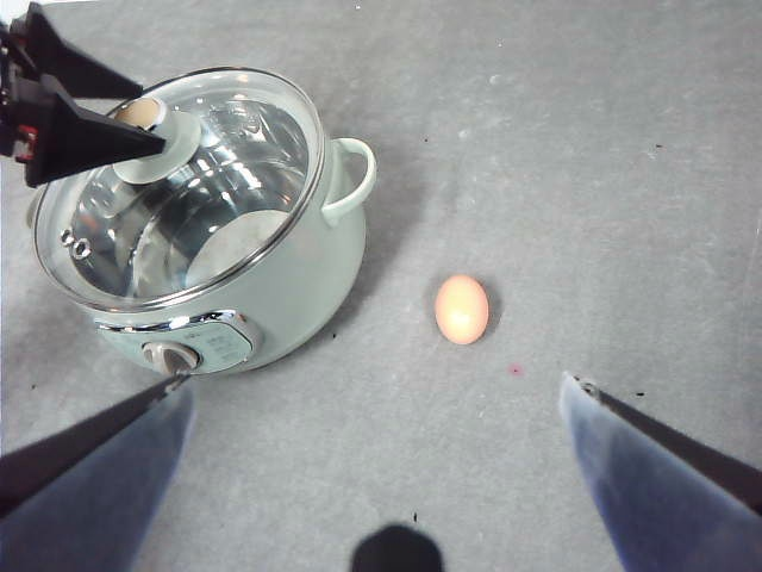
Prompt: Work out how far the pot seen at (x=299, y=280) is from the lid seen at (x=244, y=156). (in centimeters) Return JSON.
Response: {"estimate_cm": 15.2}

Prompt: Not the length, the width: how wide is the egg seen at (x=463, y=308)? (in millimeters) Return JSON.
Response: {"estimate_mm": 44}

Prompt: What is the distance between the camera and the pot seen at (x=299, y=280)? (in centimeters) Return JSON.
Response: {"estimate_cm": 39.7}

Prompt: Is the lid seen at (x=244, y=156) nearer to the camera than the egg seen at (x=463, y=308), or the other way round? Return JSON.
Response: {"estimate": "egg"}

